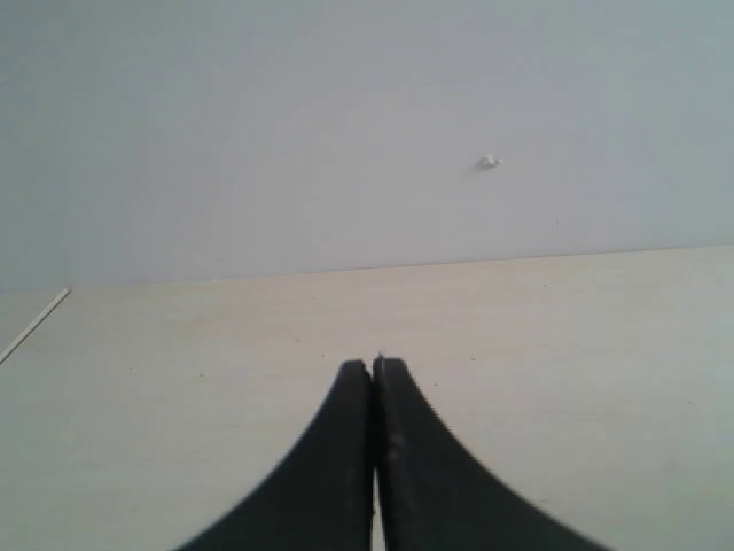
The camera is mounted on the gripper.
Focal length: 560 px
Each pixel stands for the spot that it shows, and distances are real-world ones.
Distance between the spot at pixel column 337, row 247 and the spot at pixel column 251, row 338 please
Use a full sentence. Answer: Measured in 3D, the distance from the spot at pixel column 337, row 247 to the spot at pixel column 251, row 338 is 170 mm.
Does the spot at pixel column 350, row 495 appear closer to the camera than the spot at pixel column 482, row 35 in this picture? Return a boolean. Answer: true
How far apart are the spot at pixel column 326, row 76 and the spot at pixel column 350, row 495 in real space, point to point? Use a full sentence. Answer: The distance separating the spot at pixel column 326, row 76 and the spot at pixel column 350, row 495 is roughly 572 mm.
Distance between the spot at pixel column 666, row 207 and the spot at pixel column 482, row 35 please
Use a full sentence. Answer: The direct distance between the spot at pixel column 666, row 207 and the spot at pixel column 482, row 35 works out to 300 mm.
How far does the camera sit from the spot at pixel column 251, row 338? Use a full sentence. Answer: The camera sees the spot at pixel column 251, row 338 at a depth of 580 mm.
